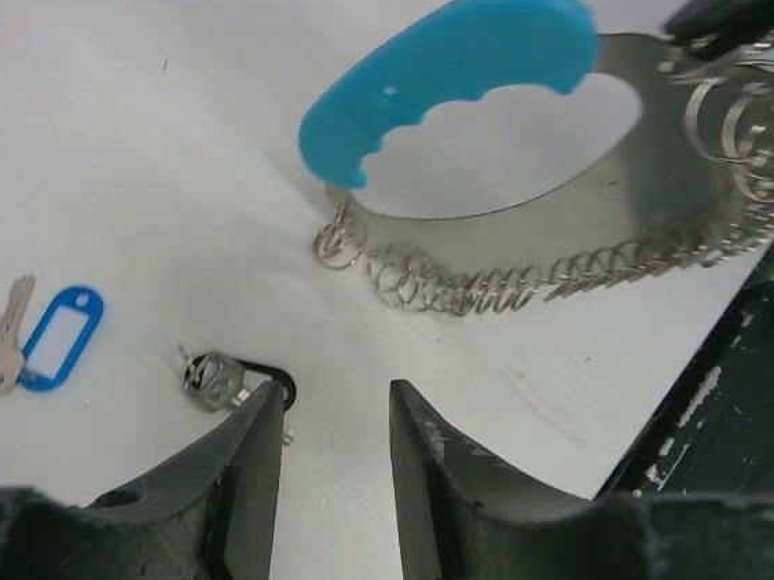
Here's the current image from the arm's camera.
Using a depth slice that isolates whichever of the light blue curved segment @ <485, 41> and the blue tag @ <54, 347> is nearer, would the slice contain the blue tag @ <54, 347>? No
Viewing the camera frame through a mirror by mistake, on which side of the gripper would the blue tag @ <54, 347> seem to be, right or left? Right
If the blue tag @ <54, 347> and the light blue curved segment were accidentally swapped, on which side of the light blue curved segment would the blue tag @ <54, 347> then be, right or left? Right
